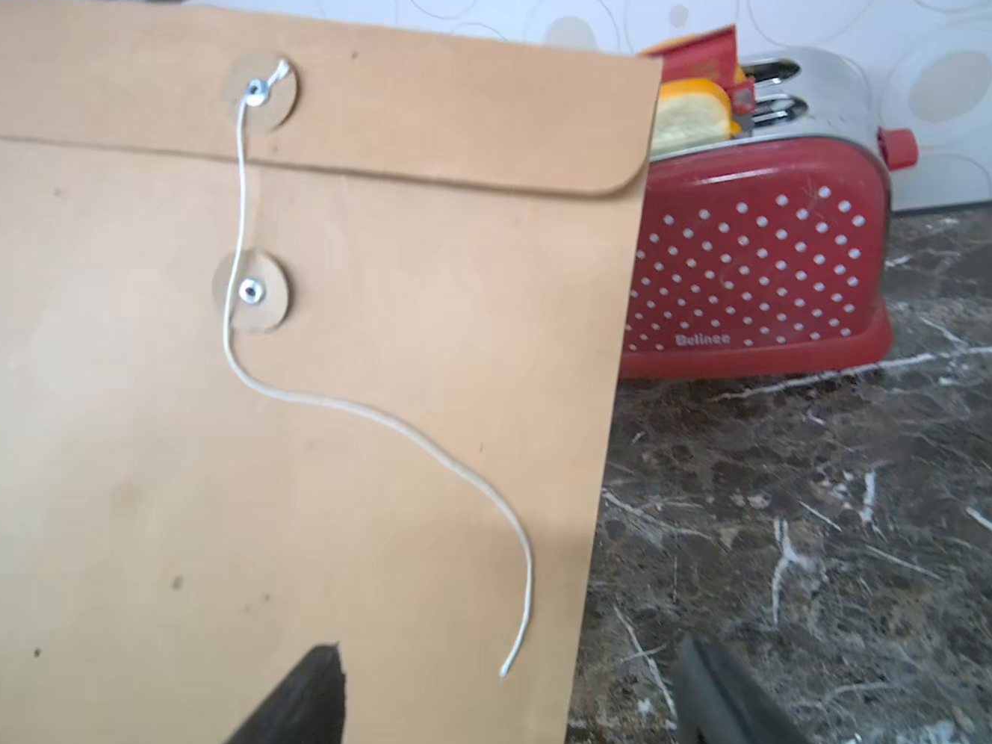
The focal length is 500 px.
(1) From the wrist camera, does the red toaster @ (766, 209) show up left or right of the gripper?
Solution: Right
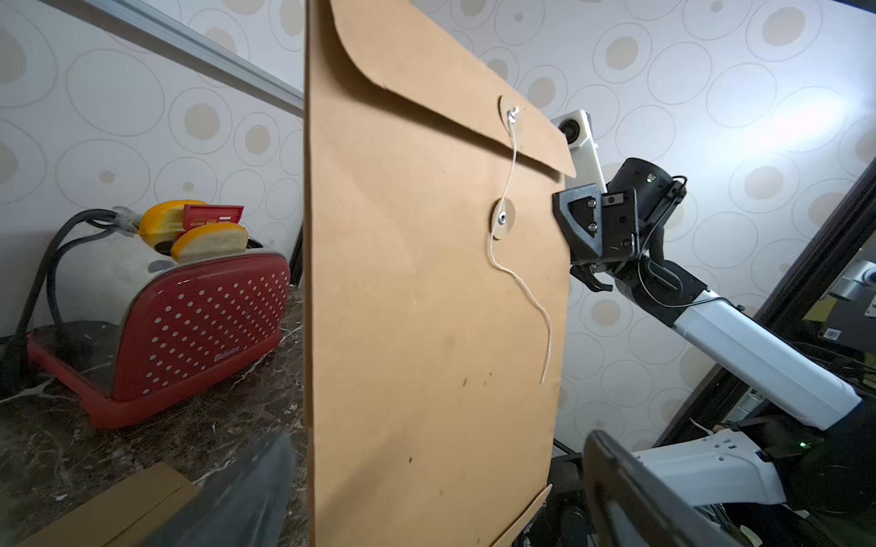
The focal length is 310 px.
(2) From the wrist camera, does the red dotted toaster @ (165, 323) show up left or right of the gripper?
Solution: Left
